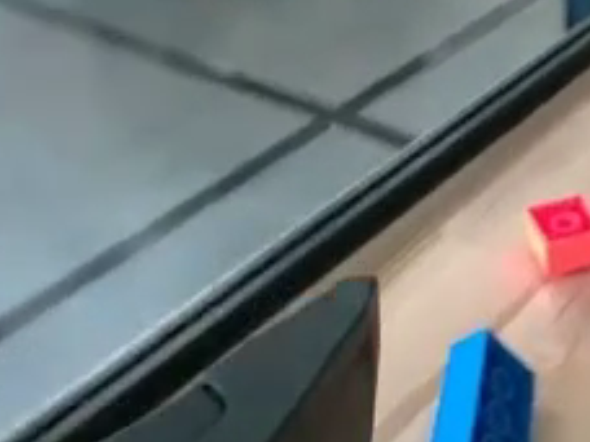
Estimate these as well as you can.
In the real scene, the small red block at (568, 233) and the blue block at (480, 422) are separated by 12.0 cm, point to point.
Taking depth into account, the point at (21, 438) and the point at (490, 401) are 18.3 cm apart.
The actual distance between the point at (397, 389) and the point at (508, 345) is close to 5.1 cm.
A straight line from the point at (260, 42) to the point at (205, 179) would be 84.1 cm long.
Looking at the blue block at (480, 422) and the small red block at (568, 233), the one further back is the small red block.
